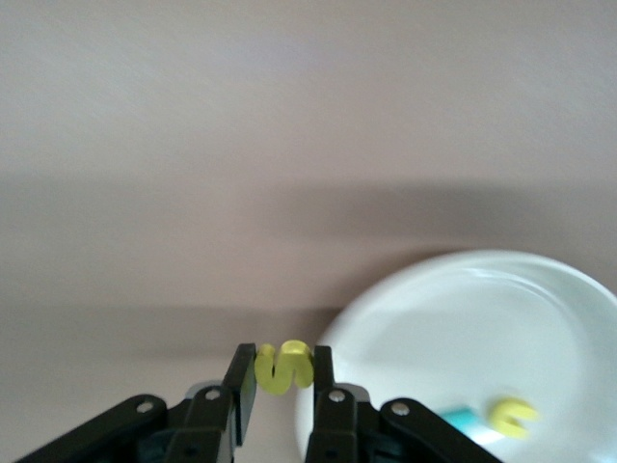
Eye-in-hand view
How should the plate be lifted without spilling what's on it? By the rim, keeping it level.
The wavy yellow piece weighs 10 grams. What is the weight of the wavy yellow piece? The wavy yellow piece weighs 10 grams.
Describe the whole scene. Two black gripper fingers hold a wavy yellow piece above a plain, pale surface. To the right is a round white plate with a curved yellow piece and a teal and white object on it.
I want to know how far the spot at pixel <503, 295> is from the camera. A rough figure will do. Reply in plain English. Its depth is about 21 cm.
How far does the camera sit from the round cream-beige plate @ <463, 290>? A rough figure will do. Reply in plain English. Roughly 21 cm.
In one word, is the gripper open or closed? Closed
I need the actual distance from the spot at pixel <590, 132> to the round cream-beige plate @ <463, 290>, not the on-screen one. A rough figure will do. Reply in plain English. 11 cm or so.
